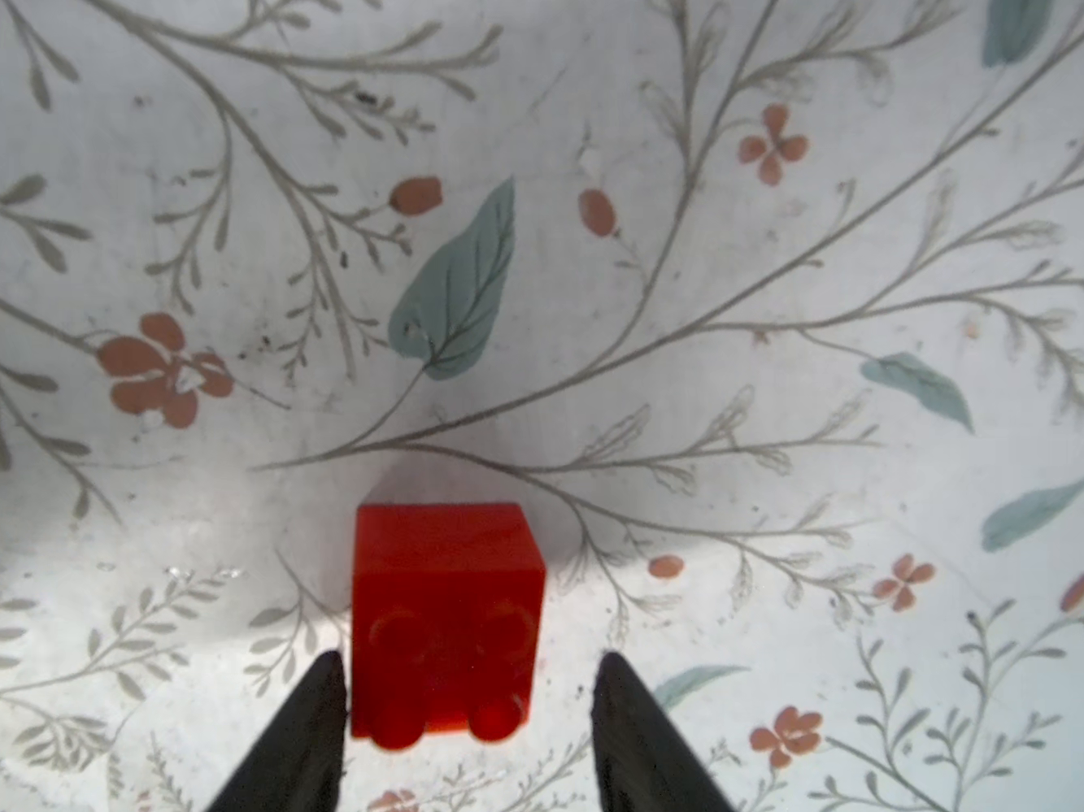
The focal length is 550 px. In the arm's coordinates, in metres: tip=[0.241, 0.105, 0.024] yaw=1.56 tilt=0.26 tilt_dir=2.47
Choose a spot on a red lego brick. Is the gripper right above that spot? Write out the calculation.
Red lego brick: pixel (448, 565)
Spot straight below the gripper: (480, 683)
Gap right in the picture ~ -0.005 m
Gap up in the picture ~ 0.022 m
Picture right, in the arm's axes = (cos(yaw), sin(yaw)) = (cos(1.56), sin(1.56)) = (0.011, 1.000)
Picture up, in the arm's axes = (-sin(yaw), cos(yaw)) = (-1.000, 0.011)
Move = gap right * picture right + gap up * picture up = -0.005 * (0.011, 1.000) + 0.022 * (-1.000, 0.011) = (-0.022, -0.005) m
Target = tip + move = (0.241, 0.105) + (-0.022, -0.005) = (0.219, 0.100) m
Distance to move = sqrt((-0.022)**2 + (-0.005)**2) = 0.023 m
Lined up (within 0.02 m)? 0.023 >= 0.02, so no
